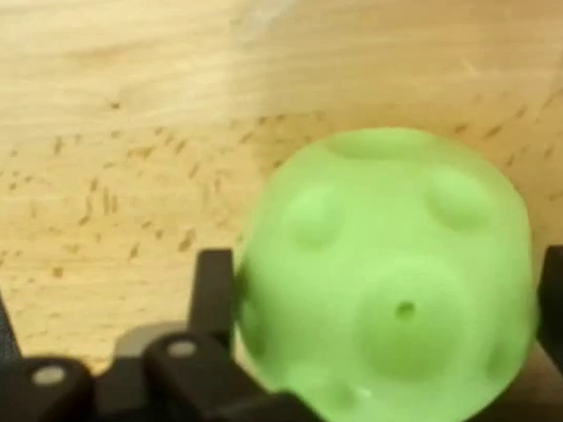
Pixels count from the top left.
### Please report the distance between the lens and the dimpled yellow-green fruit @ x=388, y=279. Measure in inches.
About 5.2 inches.

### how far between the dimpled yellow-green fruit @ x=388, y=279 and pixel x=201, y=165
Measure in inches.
About 2.6 inches.

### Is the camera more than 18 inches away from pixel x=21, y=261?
No.

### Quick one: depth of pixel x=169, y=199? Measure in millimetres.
About 186 millimetres.

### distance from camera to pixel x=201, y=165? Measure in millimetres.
About 182 millimetres.

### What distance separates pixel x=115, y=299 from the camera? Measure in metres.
About 0.195 metres.

